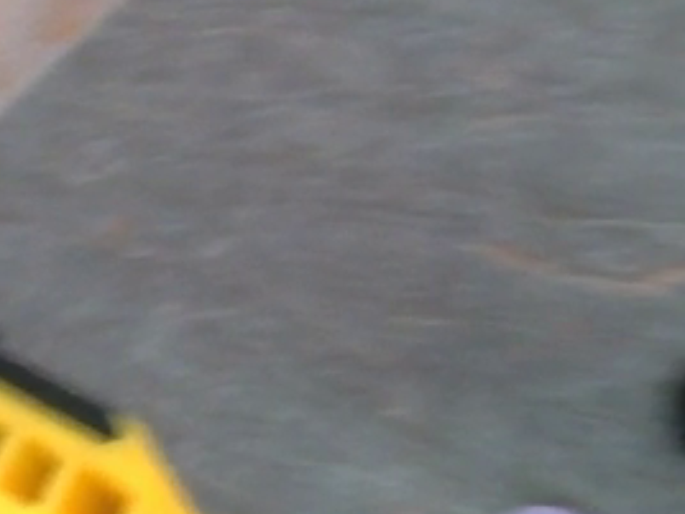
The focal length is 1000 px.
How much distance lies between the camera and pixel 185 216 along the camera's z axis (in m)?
0.612

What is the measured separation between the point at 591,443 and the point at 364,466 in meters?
0.104

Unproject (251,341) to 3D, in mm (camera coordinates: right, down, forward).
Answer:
(-50, 46, 546)

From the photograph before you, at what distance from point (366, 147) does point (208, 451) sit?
0.682 feet

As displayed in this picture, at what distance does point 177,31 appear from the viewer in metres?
0.717

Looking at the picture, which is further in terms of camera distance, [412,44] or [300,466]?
[412,44]

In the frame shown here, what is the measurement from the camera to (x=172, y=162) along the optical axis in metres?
0.642

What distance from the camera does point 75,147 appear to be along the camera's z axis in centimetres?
67.5

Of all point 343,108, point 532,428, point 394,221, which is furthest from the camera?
point 343,108

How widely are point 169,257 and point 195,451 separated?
13.2 centimetres

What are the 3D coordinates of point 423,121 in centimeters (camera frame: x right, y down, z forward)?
(4.6, -8.0, 60.6)

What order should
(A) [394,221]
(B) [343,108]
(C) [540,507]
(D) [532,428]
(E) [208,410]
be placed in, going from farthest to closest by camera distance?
(B) [343,108], (A) [394,221], (E) [208,410], (D) [532,428], (C) [540,507]

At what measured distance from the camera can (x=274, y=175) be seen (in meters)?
0.612

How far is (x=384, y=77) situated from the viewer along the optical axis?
636 millimetres

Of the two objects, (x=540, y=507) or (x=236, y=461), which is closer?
(x=540, y=507)

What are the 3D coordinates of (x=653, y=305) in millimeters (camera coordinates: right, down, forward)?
(146, 23, 502)

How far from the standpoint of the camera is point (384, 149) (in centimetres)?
60.2

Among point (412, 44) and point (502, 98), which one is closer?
point (502, 98)

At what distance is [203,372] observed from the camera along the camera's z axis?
21.37 inches

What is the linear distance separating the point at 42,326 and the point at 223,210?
13.1 centimetres

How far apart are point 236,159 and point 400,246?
0.132 meters

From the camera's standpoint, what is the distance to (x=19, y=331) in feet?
1.941

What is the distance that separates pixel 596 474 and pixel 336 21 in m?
0.354
